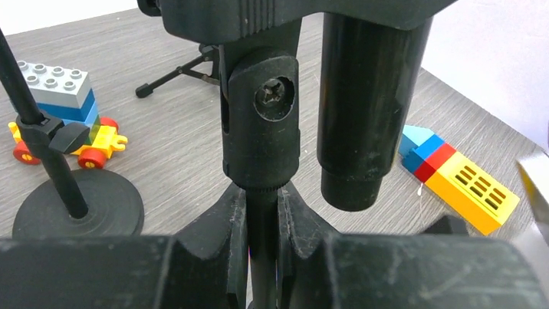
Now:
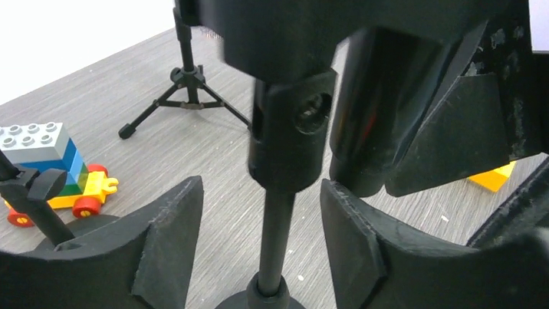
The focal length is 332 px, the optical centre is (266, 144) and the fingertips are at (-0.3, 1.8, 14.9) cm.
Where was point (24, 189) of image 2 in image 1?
[47, 137]
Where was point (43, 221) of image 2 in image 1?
[55, 170]
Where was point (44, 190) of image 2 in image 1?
[65, 143]
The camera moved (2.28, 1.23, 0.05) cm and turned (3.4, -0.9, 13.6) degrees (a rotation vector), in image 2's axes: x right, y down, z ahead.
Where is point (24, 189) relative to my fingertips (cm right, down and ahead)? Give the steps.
Same point in image 1: (47, 137)
Lens distortion: small
With the camera's turn undone = (47, 137) rotated by (-3.4, 0.9, -13.6) degrees = (60, 207)
Disparity in x = 60 − 24 = 36 px
Pixels from centre = 60 − 266 = -206 px
Depth = (focal length × move right − pixels from centre × move ahead) ÷ disparity = (332 × 2.28 − (-206) × 0.05) ÷ 36 = (756.96 − (-10.3)) ÷ 36 = 767.26 ÷ 36 = 21.3 cm
Right of the camera ≈ -15.7 cm
Down from the camera ≈ 2.9 cm
From the fingertips = (right, down, depth) − fingertips = (-15.7, 2.9, 21.3) − (-0.3, 1.8, 14.9) = (-15.4, 1.1, 6.4) cm
Would closing now pinch that exact spot? no
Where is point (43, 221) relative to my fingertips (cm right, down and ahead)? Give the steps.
Same point in image 1: (55, 170)
Lens distortion: small
With the camera's turn undone = (55, 170) rotated by (-3.4, 0.9, -13.6) degrees = (74, 238)
Disparity in x = 74 − 43 = 31 px
Pixels from centre = 74 − 266 = -192 px
Depth = (focal length × move right − pixels from centre × move ahead) ÷ disparity = (332 × 2.28 − (-192) × 0.05) ÷ 31 = (756.96 − (-9.6)) ÷ 31 = 766.56 ÷ 31 = 24.7 cm
Right of the camera ≈ -16.8 cm
Down from the camera ≈ 5.8 cm
From the fingertips = (right, down, depth) − fingertips = (-16.8, 5.8, 24.7) − (-0.3, 1.8, 14.9) = (-16.5, 4.0, 9.8) cm
Would closing now pinch that exact spot? no
